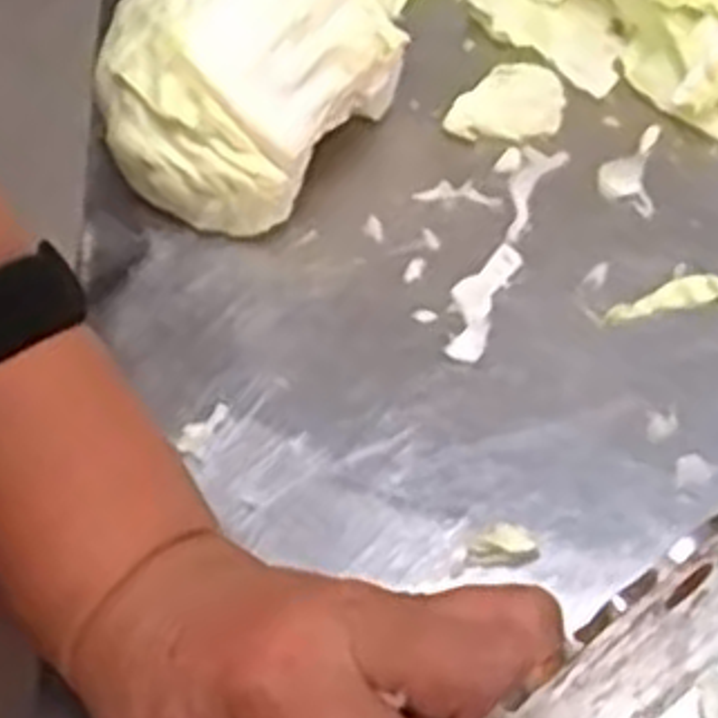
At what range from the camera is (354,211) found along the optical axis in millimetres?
473

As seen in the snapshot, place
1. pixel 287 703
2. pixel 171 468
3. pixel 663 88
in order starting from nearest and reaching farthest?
pixel 287 703, pixel 171 468, pixel 663 88

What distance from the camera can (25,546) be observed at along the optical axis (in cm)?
35.2

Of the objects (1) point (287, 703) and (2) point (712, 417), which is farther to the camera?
(2) point (712, 417)

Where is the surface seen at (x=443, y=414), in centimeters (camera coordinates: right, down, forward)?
(2.6, 1.7, 43.2)

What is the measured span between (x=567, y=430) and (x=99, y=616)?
15.0 cm

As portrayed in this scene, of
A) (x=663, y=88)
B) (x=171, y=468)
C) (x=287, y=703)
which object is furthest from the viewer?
(x=663, y=88)

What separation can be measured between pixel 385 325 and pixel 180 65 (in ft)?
0.331

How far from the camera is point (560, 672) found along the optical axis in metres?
0.243

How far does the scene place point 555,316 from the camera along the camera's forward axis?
447mm

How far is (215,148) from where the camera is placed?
44.9 centimetres

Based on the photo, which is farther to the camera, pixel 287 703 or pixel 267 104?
pixel 267 104

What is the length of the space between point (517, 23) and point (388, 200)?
0.270 ft

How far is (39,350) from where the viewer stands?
35.9cm

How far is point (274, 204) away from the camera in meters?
0.459

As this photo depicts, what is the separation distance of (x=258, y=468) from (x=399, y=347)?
2.28 inches

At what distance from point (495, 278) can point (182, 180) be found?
0.340ft

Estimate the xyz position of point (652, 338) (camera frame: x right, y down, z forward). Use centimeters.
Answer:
(9.0, -0.6, 43.8)

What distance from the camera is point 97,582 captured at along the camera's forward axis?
14.03 inches

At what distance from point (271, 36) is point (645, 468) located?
177 mm

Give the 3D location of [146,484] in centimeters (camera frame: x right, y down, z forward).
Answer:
(-5.5, 3.2, 37.2)

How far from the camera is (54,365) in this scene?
361 millimetres

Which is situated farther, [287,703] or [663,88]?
[663,88]
